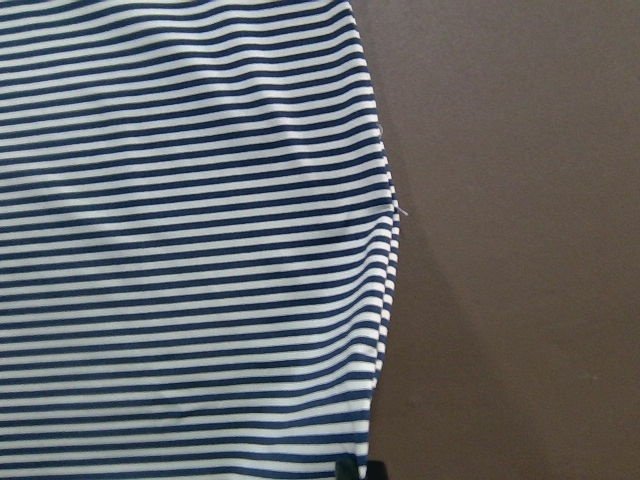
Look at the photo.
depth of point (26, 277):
21.4 centimeters
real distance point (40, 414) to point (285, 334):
11.8 centimeters
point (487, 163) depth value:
20.4 centimeters
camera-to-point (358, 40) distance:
21.1 centimeters
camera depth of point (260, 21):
21.8 centimeters
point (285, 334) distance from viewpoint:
20.0 centimeters
